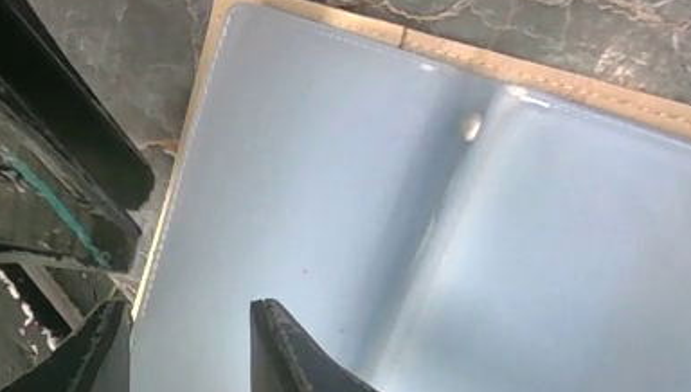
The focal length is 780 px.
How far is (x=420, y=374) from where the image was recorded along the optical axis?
175 millimetres

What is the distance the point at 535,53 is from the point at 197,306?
0.104 meters

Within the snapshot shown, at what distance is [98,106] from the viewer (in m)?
0.196

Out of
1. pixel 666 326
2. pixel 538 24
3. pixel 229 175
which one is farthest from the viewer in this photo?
pixel 229 175

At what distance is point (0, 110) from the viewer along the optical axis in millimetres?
152

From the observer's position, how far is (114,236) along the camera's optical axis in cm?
17.6

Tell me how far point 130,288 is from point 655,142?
150 mm

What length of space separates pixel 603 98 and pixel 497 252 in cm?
3.6

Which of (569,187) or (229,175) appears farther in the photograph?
(229,175)

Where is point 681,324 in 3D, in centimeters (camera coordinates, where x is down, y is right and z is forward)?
(2.3, 5.8, 15.1)

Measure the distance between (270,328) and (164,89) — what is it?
0.124m

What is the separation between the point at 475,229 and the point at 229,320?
7.0 centimetres

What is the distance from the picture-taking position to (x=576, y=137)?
16.2cm

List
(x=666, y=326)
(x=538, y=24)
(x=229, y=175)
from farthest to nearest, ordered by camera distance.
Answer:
(x=229, y=175), (x=538, y=24), (x=666, y=326)

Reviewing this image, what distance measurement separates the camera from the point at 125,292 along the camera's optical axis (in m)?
0.236

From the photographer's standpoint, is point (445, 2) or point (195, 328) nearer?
point (445, 2)

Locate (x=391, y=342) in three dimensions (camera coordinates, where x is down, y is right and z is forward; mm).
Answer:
(33, 9, 179)

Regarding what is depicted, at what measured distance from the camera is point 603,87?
164 millimetres

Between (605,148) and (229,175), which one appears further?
(229,175)

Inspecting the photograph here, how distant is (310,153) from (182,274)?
5.1 centimetres

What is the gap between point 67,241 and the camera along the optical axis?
0.173 meters

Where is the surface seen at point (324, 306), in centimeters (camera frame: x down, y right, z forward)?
(2.7, -0.6, 18.8)

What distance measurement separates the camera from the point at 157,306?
0.694 ft
